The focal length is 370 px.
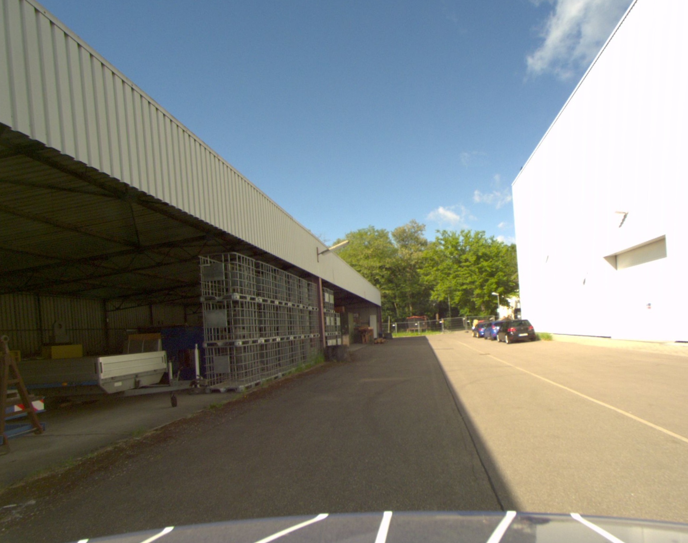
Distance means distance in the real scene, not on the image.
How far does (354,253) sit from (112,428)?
4682 centimetres

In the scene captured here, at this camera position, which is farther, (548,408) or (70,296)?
(70,296)

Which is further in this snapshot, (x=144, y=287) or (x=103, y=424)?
(x=144, y=287)

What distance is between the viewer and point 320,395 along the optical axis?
8957 mm

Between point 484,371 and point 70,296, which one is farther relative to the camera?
point 70,296

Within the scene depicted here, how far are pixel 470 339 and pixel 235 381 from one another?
26.1 metres

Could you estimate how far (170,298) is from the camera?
89.7 feet

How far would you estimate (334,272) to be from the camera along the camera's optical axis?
19.9m

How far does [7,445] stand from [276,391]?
583 centimetres

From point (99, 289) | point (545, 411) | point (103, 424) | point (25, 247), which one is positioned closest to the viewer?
point (545, 411)

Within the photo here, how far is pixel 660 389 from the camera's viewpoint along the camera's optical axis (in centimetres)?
667

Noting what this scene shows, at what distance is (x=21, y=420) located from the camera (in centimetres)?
518

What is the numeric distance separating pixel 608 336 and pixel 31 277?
2599 cm

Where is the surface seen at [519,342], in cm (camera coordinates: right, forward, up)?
(1185, 2268, -464)

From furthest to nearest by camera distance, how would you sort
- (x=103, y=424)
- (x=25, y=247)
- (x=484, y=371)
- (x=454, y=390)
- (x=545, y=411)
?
(x=25, y=247) > (x=484, y=371) > (x=454, y=390) > (x=103, y=424) > (x=545, y=411)

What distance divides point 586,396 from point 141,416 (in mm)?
9329

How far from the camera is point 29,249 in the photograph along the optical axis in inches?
541

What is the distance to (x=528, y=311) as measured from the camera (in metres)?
31.5

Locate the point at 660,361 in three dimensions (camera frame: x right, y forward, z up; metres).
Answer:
(9.85, 9.88, -2.69)

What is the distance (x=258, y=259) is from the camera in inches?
761

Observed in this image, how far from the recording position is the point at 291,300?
46.8ft

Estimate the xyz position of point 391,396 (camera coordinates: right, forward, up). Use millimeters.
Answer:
(1172, 8234, -2944)

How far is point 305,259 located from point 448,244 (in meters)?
43.0
